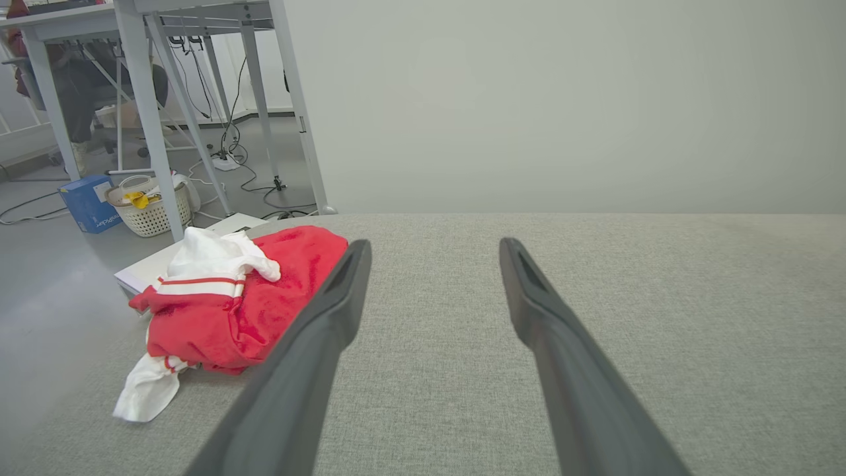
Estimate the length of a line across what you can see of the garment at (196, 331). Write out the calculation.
Real size ≈ 19.7 cm
Edge pixels: (128, 419), (272, 234)
Size in the image = √((272 - 128)² + (419 - 234)²) = 234 px
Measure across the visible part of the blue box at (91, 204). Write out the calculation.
Real size ≈ 19.5 cm
Edge pixels: (81, 178), (102, 231)
Size in the image = √((102 - 81)² + (231 - 178)²) = 57 px
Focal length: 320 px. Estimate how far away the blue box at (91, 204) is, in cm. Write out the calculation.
Depth = focal length × real size / size in the image = 320 × 19.5 / 57 = 109.5 cm
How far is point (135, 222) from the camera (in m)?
1.040
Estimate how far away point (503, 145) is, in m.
0.589
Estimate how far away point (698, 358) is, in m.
0.221
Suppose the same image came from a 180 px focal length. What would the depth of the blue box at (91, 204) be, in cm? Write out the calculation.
Depth = focal length × real size / size in the image = 180 × 19.5 / 57 = 61.6 cm
